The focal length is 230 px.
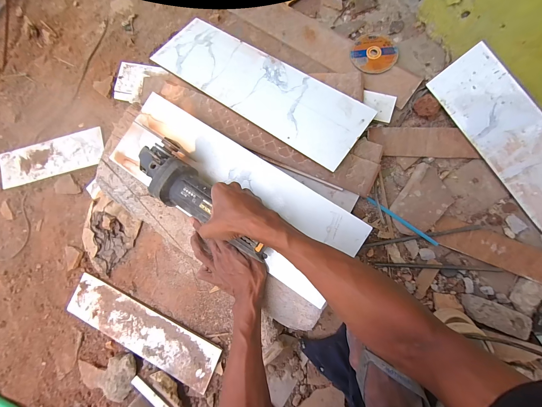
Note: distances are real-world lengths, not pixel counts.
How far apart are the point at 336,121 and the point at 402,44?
250mm

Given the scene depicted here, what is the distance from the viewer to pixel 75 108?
63.5 cm

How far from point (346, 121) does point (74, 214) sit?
68.9cm

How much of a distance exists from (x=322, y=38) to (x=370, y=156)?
0.30m

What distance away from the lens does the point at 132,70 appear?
0.60 meters

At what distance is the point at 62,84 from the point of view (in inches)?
25.17

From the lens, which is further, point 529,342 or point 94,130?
point 94,130

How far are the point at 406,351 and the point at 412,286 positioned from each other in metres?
0.26

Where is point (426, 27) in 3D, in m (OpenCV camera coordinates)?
(0.326, -0.369, 0.491)

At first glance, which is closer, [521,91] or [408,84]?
[521,91]

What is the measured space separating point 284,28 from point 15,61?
74.3 cm

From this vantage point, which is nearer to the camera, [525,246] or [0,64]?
[525,246]

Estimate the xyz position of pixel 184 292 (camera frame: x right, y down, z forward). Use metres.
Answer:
(-0.201, 0.207, 0.543)

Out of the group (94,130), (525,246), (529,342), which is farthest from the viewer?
(94,130)

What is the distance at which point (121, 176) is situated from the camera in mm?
478

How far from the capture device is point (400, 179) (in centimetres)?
50.5

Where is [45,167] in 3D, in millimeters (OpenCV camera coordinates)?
(-582, -94, 607)

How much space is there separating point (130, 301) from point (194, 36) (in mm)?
637

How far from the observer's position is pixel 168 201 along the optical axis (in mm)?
377

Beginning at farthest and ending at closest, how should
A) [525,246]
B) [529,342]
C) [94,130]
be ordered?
1. [94,130]
2. [525,246]
3. [529,342]

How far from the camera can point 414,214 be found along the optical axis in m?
0.48

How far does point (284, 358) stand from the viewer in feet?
1.60

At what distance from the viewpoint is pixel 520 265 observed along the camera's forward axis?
44.3cm
